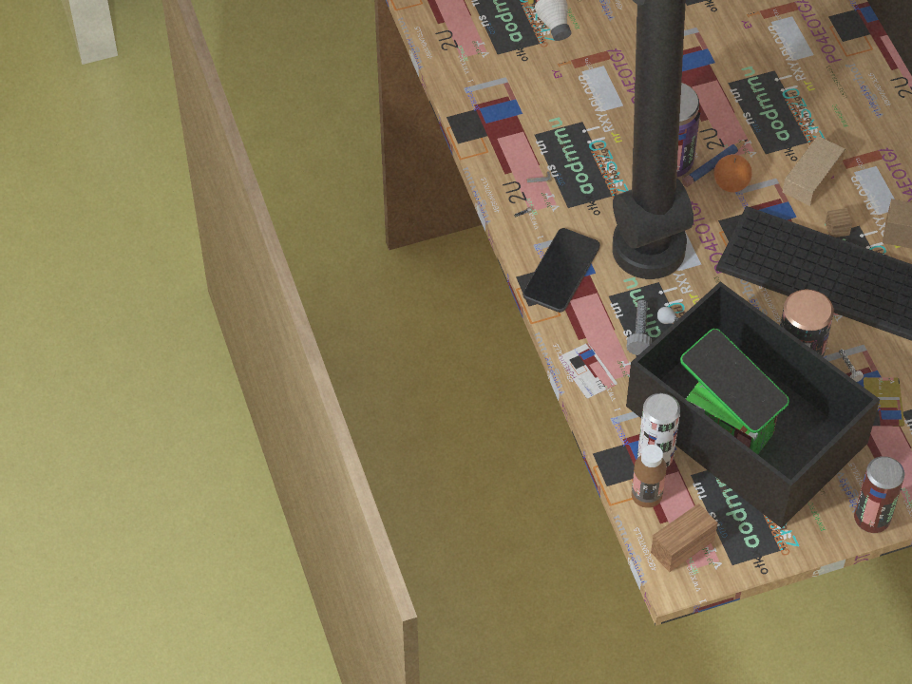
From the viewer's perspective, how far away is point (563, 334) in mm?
3523

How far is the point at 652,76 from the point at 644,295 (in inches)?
16.91

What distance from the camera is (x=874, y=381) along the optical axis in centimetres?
347.3

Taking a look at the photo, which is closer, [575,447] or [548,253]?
[548,253]

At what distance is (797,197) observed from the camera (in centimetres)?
366.1

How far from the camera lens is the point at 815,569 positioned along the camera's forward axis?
3302 mm

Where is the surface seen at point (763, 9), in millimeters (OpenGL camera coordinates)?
(518, 560, -3894)

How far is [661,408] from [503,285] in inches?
49.44

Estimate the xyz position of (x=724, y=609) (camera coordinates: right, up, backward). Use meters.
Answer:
(0.478, -0.476, -4.114)

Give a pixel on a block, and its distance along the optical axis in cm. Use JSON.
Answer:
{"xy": [684, 538], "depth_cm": 326.6}

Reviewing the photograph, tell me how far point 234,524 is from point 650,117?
1.300 meters

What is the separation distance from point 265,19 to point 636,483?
1934mm

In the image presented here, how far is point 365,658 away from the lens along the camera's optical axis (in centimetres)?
354.9

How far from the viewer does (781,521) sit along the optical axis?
3.320m

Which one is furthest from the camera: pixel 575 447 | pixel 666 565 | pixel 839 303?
pixel 575 447

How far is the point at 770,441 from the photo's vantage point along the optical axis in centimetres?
341.2

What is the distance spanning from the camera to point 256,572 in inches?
163.70

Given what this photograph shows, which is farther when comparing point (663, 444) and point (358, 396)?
point (358, 396)
